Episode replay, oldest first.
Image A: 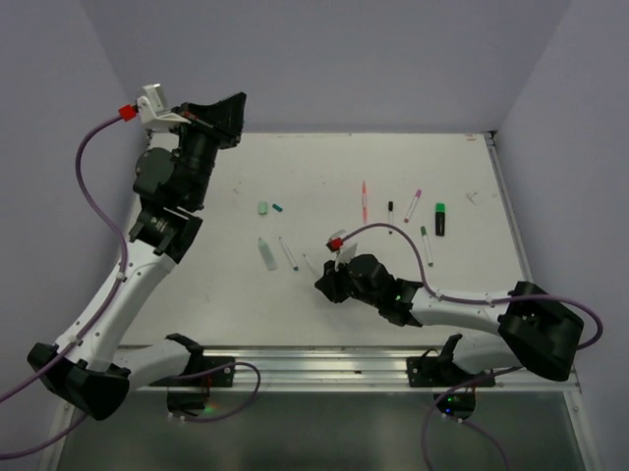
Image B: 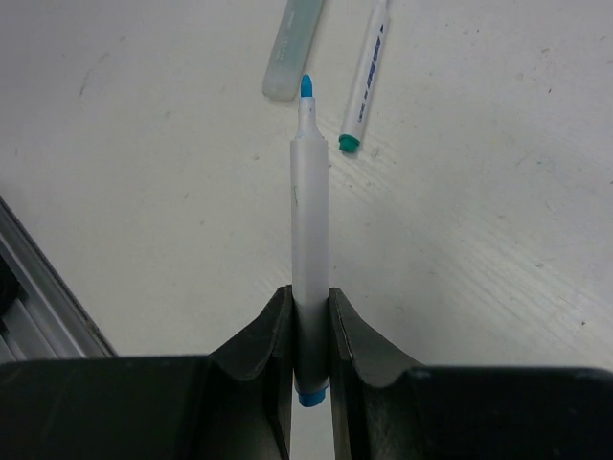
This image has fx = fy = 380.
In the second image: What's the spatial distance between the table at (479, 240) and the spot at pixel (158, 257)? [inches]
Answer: 8.0
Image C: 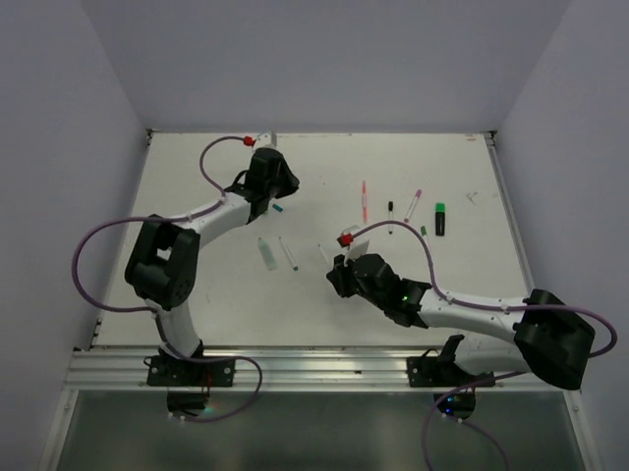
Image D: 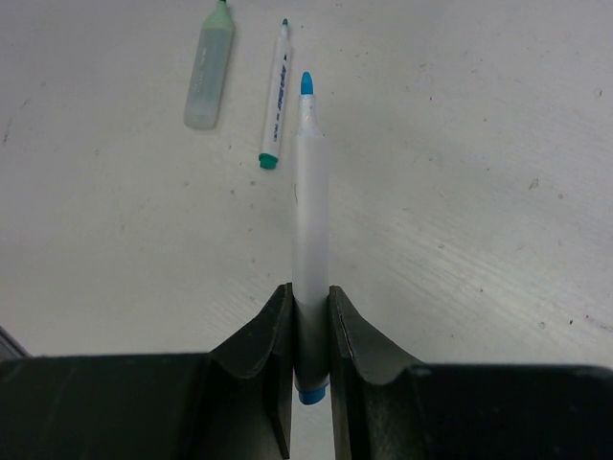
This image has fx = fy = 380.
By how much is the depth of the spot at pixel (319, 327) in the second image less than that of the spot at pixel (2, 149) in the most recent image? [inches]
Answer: 7.4
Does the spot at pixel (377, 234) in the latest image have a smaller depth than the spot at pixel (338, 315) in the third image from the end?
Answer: No
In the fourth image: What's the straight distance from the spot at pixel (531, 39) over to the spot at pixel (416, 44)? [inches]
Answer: 2.7
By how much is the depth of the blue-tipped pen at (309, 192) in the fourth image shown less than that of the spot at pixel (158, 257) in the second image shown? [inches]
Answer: 5.6
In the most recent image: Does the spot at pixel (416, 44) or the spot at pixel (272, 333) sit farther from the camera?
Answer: spot at pixel (416, 44)
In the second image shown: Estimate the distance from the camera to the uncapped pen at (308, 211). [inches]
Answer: 4.6
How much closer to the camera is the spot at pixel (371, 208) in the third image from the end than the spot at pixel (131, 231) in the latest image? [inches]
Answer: 1.9
